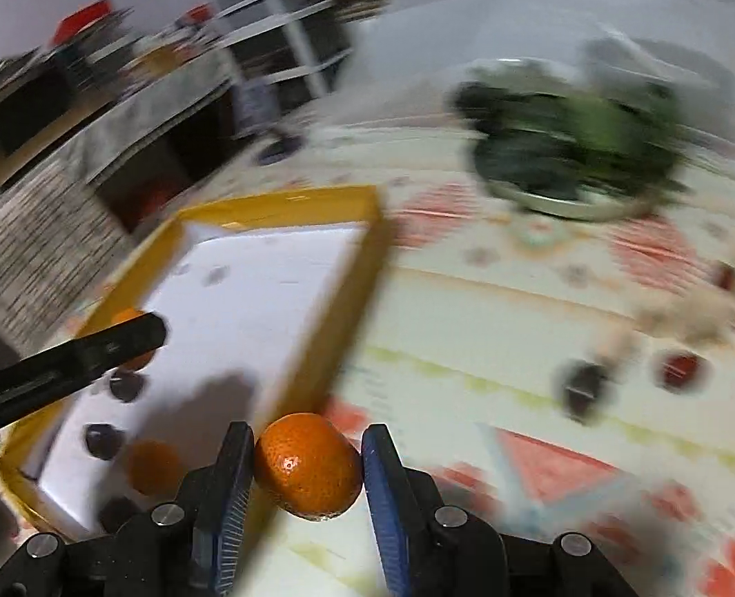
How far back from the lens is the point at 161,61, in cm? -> Around 122.9 cm.
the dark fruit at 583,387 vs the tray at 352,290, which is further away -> The tray.
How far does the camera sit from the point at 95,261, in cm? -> Around 86.9 cm.
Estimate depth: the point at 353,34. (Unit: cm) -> Around 138.1 cm.
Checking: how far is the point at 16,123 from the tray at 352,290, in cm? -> Around 129.3 cm.
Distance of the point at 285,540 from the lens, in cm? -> Around 18.1 cm.
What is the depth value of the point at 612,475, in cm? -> Around 16.1 cm.
